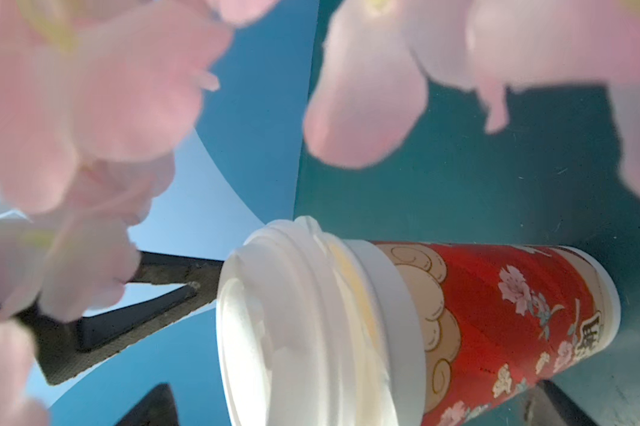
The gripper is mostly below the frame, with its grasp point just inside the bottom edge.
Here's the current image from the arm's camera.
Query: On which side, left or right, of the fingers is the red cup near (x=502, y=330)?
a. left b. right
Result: b
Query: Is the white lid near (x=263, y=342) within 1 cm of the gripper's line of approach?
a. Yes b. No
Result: b
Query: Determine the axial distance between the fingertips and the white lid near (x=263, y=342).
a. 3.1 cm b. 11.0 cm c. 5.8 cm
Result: a
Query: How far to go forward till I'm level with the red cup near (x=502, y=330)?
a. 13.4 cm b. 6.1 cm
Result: b
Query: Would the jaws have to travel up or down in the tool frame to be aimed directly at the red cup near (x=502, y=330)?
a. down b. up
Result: a
